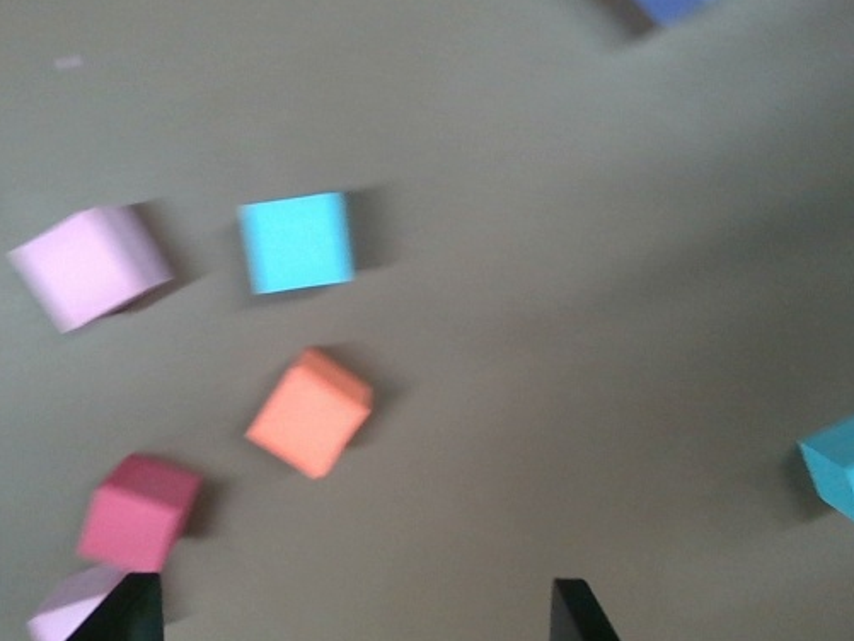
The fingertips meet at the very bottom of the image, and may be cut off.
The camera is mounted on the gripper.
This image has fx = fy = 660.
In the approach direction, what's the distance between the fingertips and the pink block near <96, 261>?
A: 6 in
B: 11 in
B: 11 in
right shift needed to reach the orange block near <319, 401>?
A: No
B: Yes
A: No
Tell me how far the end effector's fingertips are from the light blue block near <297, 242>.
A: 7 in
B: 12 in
B: 12 in
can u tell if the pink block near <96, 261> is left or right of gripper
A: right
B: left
B: left
